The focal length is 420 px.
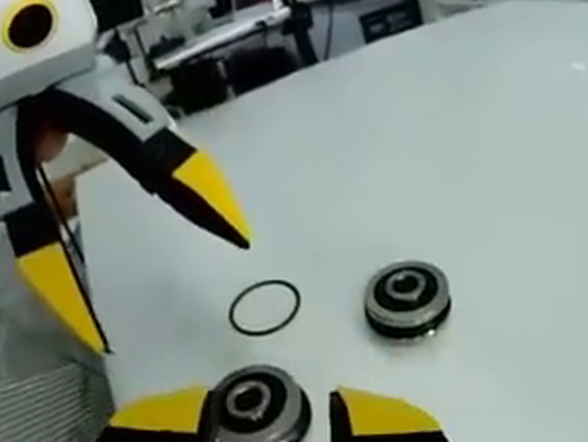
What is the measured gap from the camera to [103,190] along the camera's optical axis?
49.5cm

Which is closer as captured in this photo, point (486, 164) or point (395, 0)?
point (486, 164)

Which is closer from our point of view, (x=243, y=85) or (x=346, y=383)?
(x=346, y=383)

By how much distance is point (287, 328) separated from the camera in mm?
220

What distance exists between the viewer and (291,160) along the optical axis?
403mm

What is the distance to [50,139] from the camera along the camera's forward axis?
8.14 inches

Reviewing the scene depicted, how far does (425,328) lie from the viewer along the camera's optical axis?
0.596 feet

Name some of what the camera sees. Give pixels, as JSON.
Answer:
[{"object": "thin black rubber ring", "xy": [263, 306]}]

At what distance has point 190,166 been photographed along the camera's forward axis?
18.7cm

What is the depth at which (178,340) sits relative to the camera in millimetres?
231

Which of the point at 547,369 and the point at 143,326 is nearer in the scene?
the point at 547,369

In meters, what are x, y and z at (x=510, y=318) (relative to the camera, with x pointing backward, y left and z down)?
(-0.180, -0.104, 0.049)

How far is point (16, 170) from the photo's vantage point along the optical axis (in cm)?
15.4

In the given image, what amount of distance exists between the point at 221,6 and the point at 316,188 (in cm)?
449.2

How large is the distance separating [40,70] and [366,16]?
1.99 m

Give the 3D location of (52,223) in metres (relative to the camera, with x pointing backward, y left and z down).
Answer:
(-0.150, 0.098, 0.003)

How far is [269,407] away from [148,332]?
0.12m

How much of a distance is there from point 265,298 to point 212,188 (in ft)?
0.28
